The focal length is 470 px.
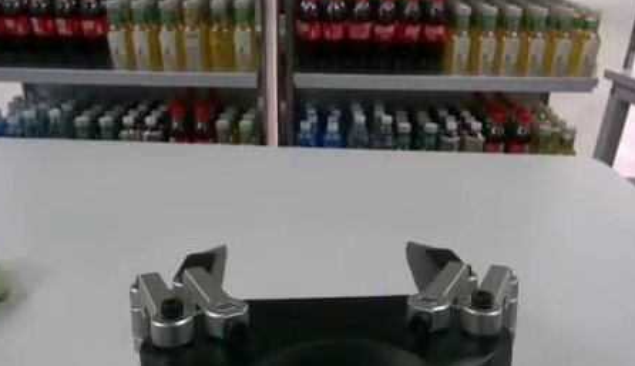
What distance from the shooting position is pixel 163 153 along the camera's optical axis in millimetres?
592

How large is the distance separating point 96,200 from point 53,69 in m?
1.098

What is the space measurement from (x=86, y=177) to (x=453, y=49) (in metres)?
1.102

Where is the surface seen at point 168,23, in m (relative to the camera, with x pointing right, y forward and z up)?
(-0.422, 1.350, 0.453)

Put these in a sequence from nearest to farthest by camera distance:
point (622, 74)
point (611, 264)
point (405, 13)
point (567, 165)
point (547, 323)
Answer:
point (547, 323) < point (611, 264) < point (567, 165) < point (622, 74) < point (405, 13)

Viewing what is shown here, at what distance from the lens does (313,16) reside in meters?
1.327

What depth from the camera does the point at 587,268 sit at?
1.244 feet

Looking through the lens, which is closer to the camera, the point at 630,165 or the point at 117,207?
the point at 117,207

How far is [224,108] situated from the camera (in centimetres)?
157.0

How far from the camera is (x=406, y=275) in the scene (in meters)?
0.370

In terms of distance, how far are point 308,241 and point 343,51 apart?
1.050 metres

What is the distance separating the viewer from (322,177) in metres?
0.534

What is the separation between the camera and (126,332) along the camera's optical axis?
1.004 ft

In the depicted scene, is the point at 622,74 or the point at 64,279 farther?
the point at 622,74

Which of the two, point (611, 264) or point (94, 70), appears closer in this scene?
point (611, 264)

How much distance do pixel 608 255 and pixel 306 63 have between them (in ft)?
3.604

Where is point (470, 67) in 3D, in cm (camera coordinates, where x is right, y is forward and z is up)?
(44.6, 136.2, 33.5)

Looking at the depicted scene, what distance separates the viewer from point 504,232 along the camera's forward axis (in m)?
0.431

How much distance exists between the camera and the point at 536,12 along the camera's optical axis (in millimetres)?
1291

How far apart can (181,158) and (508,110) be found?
3.944 feet

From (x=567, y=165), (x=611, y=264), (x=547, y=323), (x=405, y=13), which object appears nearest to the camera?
(x=547, y=323)

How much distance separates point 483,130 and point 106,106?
122.5 cm

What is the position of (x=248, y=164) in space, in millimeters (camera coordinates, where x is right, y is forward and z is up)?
(-82, 564, 22)
